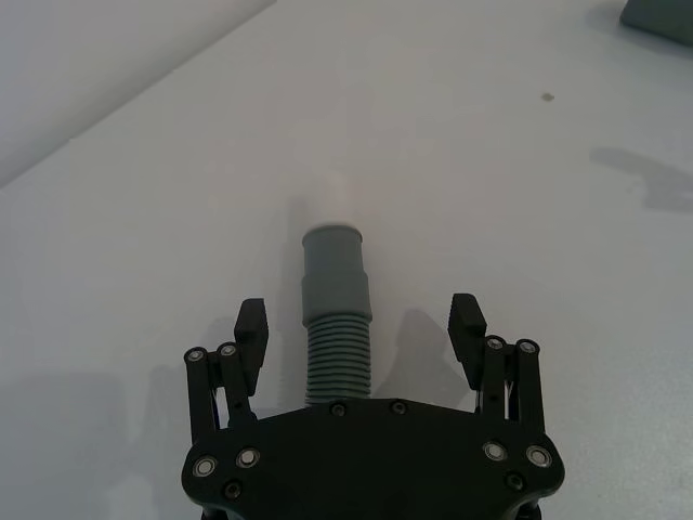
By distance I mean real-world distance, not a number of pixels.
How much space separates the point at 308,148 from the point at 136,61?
5.04 inches

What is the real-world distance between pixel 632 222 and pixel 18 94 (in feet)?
1.023

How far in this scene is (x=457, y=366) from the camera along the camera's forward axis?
166 mm

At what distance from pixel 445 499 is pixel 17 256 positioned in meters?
0.206

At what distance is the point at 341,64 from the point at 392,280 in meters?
0.129

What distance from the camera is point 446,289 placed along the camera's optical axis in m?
0.178

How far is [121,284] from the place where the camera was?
0.612 ft

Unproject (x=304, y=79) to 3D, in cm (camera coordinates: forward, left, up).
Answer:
(23.1, 2.2, 9.9)

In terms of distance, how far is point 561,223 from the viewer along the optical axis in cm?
19.0

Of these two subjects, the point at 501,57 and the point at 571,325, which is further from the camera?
the point at 501,57

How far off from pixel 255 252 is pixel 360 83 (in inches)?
4.25

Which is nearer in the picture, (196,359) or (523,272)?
(196,359)

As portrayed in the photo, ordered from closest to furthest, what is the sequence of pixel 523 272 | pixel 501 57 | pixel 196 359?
pixel 196 359, pixel 523 272, pixel 501 57

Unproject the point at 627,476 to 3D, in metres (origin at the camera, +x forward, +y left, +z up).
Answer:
(0.145, -0.097, -0.074)

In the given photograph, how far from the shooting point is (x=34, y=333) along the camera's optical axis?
176mm

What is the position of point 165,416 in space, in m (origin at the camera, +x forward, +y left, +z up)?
(0.166, 0.071, -0.061)

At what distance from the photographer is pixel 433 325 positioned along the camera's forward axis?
6.79 inches

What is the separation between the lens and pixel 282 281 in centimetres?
19.0

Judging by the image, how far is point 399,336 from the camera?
172 mm

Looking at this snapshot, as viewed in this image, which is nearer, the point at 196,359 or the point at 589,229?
the point at 196,359

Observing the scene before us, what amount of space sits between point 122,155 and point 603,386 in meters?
0.240

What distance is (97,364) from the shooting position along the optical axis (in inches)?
6.77

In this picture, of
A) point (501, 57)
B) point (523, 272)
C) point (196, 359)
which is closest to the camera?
point (196, 359)
